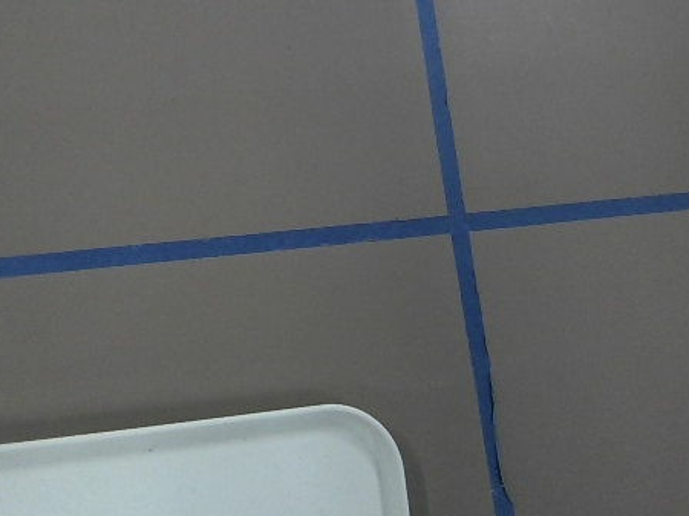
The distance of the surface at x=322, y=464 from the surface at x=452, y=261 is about 123 millimeters.
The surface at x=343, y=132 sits 378 millimeters from the camera.
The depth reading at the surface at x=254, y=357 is 354 millimeters.
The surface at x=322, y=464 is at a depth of 350 millimeters.
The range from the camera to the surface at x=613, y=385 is 379 millimeters.
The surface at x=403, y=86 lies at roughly 386 millimeters from the camera.
